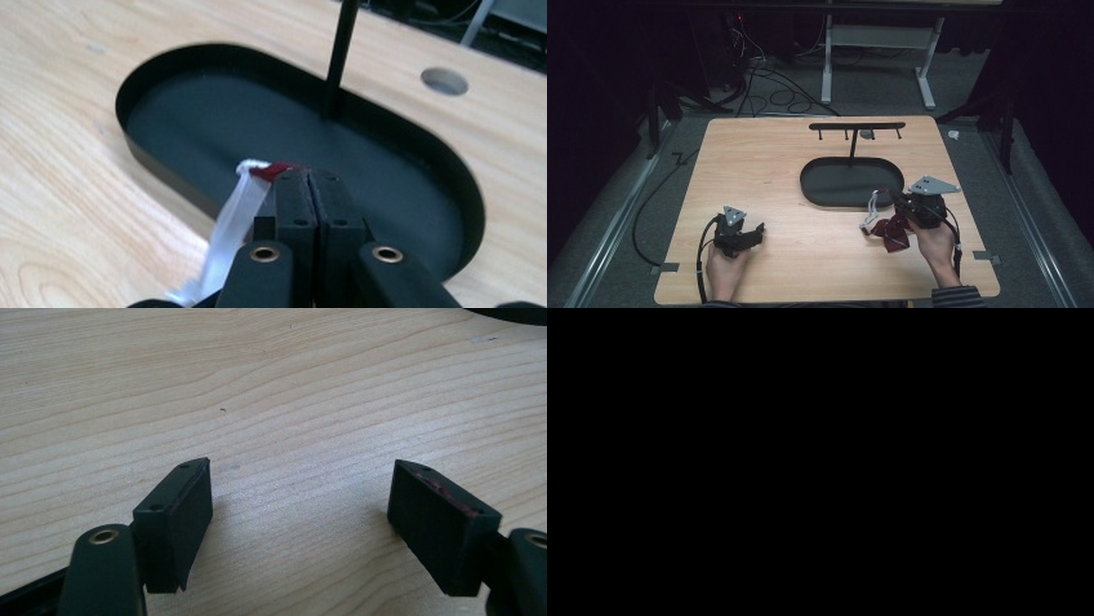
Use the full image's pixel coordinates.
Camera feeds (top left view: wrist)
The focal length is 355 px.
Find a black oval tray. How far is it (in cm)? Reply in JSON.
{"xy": [209, 113], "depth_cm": 31.4}
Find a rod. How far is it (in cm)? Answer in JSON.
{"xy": [344, 39], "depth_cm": 26.5}
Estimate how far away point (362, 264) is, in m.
0.07
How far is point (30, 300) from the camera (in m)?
0.21
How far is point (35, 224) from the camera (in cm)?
23.8
